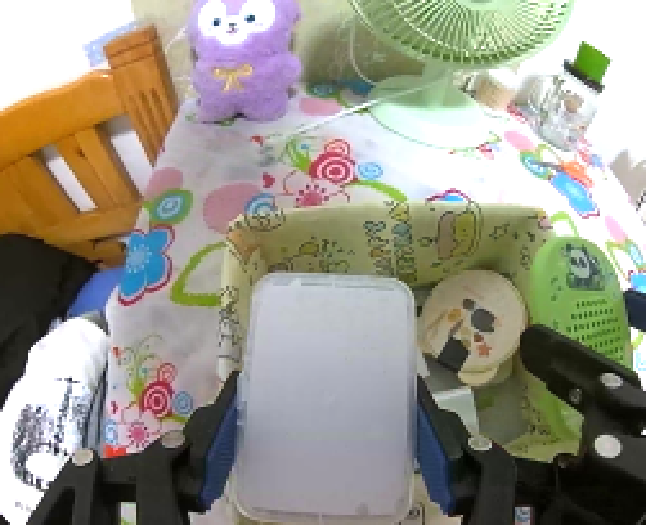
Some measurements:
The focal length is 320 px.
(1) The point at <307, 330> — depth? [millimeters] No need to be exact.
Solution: It's 101 millimeters away.
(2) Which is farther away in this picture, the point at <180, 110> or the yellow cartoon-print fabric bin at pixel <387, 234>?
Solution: My answer is the point at <180, 110>.
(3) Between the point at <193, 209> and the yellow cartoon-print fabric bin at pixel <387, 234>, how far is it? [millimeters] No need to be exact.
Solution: Roughly 203 millimeters in a straight line.
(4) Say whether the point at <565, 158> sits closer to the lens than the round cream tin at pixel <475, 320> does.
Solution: no
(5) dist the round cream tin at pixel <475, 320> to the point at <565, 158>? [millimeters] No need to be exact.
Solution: Estimated: 397 millimeters.
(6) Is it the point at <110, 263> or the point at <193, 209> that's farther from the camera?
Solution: The point at <110, 263>, I'd say.
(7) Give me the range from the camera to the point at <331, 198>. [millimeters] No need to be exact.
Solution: Around 296 millimeters.
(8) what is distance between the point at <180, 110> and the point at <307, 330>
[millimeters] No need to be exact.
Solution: About 441 millimeters apart.
